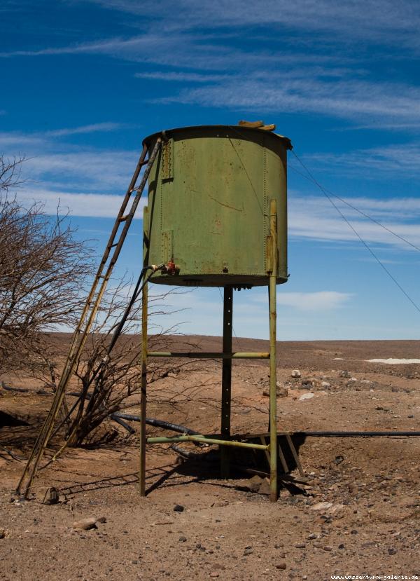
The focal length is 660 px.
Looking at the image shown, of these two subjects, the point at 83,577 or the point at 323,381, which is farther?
the point at 323,381

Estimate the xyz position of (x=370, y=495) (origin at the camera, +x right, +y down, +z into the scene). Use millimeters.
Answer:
(2015, 2573, 8242)

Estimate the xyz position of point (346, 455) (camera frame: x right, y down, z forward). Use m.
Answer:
(1.99, 2.41, 9.59)

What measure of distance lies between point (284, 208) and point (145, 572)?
17.0 feet

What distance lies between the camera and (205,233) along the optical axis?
27.4ft

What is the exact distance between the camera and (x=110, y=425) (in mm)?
12211

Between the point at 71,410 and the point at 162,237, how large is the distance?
9.83ft

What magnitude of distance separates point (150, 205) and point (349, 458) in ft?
15.1

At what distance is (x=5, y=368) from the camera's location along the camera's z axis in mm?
12703

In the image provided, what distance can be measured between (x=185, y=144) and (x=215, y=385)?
26.6 ft

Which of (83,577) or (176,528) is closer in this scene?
(83,577)

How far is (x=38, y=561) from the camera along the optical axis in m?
6.08

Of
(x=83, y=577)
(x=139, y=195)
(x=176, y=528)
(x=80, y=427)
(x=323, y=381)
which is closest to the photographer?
(x=83, y=577)

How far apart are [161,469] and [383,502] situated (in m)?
3.60

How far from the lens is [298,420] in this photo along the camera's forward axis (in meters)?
11.5

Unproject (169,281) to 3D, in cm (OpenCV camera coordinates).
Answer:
(-56, -13, 910)

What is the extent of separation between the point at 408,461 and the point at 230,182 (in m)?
4.48

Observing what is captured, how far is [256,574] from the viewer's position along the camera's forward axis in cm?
595

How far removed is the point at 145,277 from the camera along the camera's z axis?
8812 millimetres

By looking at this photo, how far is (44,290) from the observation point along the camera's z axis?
10.8m

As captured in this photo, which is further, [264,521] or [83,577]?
[264,521]

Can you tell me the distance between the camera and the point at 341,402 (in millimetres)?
13000

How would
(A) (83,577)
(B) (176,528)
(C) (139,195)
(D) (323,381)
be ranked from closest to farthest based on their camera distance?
1. (A) (83,577)
2. (B) (176,528)
3. (C) (139,195)
4. (D) (323,381)
